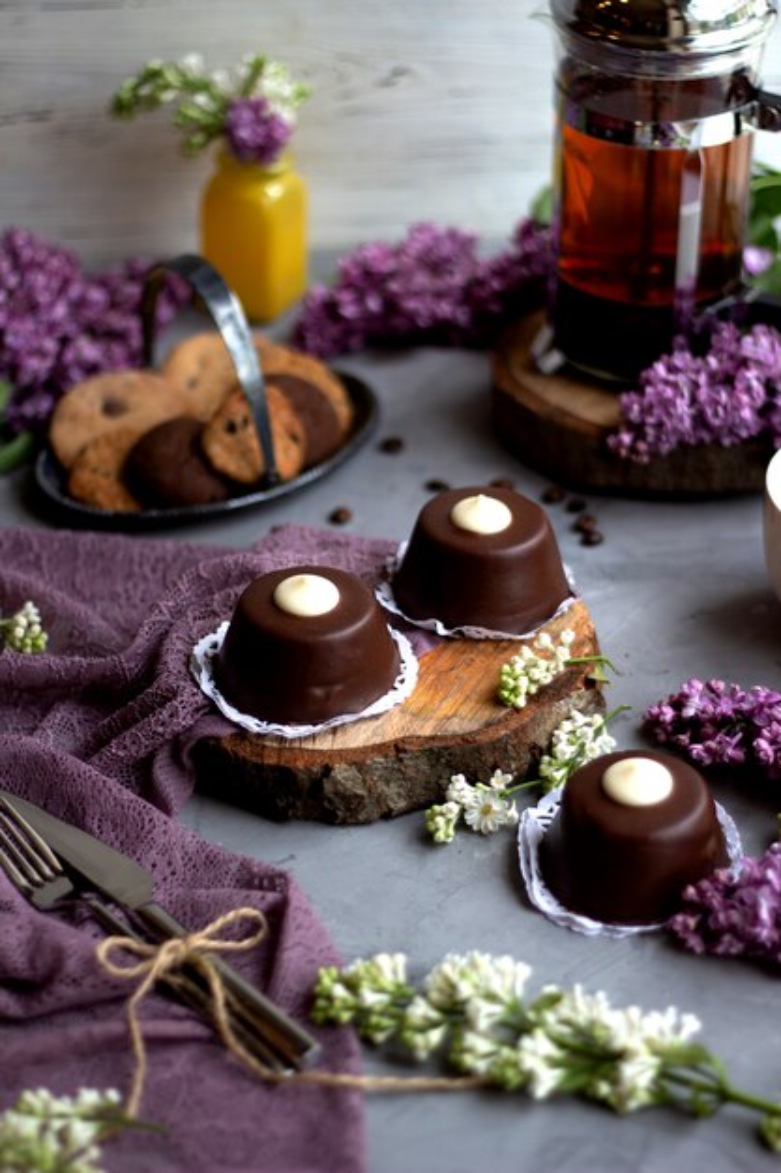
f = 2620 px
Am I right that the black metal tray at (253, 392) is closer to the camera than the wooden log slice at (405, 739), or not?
No
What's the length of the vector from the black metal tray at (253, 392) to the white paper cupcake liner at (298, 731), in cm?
21.3
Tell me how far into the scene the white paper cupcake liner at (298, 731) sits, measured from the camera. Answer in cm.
98.7
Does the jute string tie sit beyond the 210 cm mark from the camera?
No
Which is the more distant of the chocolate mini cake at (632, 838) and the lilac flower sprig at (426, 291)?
lilac flower sprig
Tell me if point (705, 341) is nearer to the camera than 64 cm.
No
